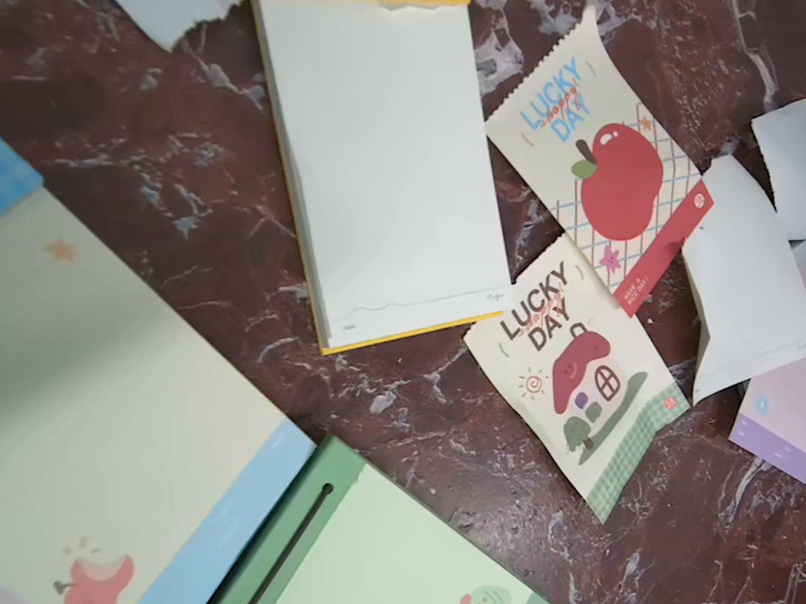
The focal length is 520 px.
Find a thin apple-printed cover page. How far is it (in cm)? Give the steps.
Position in the image: (620, 185)
Endpoints: (537, 67), (679, 250)
Size in the image = √((679 − 537)² + (250 − 67)²) = 232 px
Real size ≈ 12.2 cm
Distance from the camera = focal length × real size / size in the image = 520 × 12.2 / 232 = 27.3 cm
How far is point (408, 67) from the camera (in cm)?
22.1
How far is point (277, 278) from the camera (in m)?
0.215
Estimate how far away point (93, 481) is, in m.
0.168
